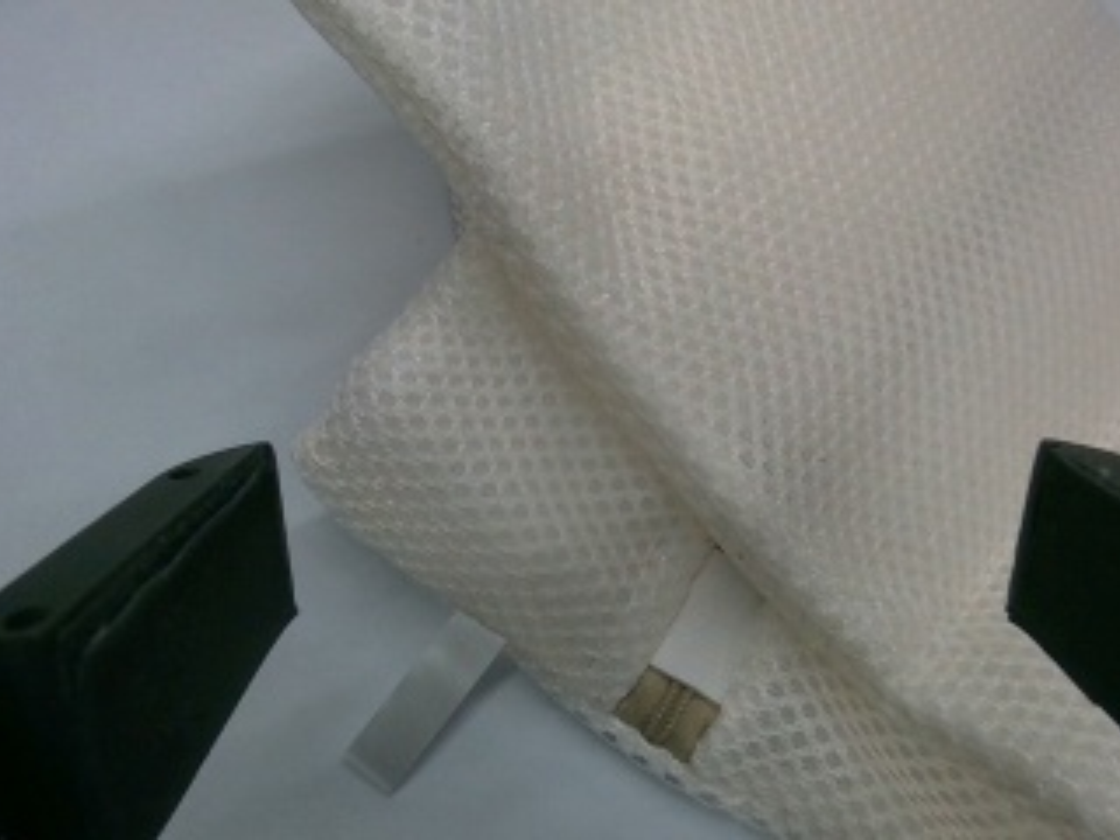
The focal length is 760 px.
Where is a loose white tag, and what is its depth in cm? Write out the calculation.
Pixel: (428, 701)
Edges: (401, 683), (450, 723)
Size in the image = sqrt((450 - 401)^2 + (723 - 683)^2) = 63 px
Real size: about 1.2 cm
Depth = focal length * real size / size in the image = 760 * 1.2 / 63 = 14.5 cm
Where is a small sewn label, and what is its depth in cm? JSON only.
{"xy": [670, 712], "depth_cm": 14.8}
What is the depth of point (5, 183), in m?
0.186
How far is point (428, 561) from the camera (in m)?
0.150
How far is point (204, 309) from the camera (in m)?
0.178
